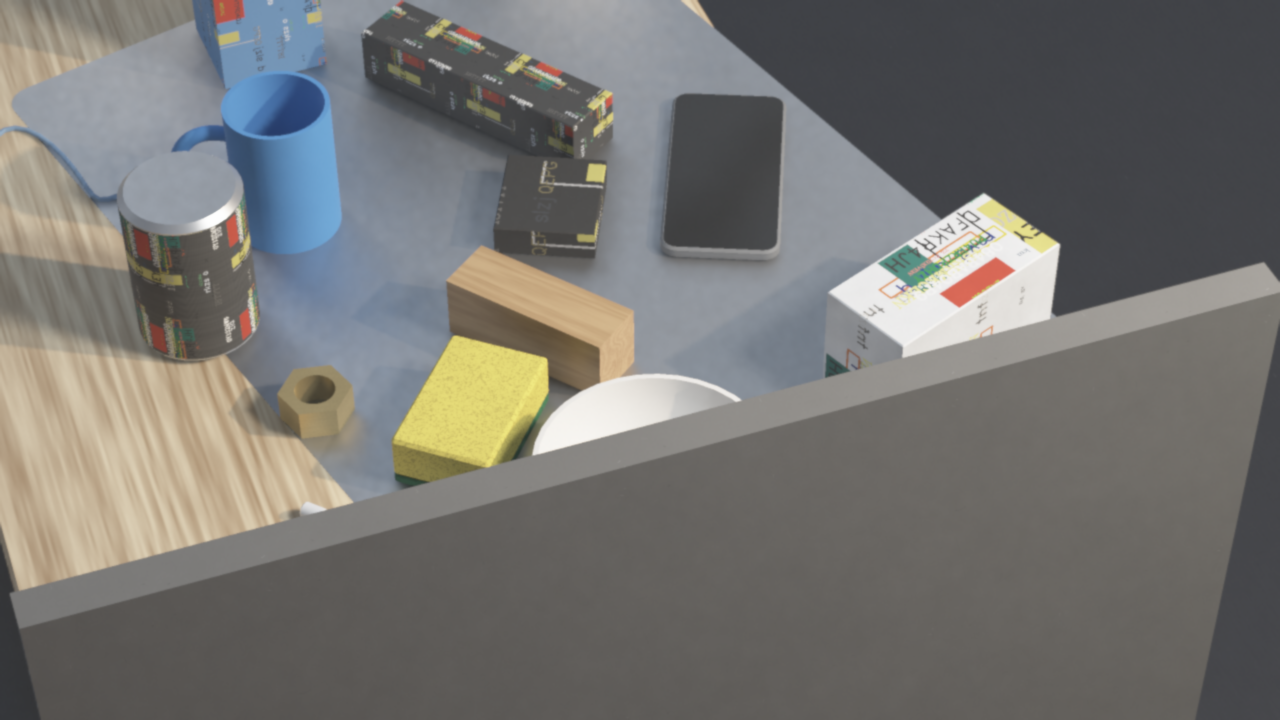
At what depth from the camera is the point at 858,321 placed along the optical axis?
1.643m

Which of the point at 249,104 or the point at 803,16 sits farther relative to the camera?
the point at 803,16

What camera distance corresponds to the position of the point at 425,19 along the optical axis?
6.228 ft

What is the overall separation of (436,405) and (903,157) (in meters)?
1.284

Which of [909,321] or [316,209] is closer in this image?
[909,321]

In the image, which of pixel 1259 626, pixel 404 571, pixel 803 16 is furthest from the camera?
pixel 803 16

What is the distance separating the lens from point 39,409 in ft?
5.552

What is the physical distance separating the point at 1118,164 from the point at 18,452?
4.807 ft

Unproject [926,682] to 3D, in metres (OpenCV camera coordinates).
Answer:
(0.139, 0.157, 1.380)

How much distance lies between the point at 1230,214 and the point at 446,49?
1.153 m

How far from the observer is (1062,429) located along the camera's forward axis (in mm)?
1285

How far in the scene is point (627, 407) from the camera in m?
1.645

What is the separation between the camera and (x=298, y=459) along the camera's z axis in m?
1.662

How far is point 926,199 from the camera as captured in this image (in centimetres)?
280.2

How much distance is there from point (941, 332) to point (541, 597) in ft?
1.558

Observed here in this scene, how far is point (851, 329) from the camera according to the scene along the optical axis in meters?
1.652

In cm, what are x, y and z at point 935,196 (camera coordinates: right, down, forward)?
(29.2, -16.1, 280.5)
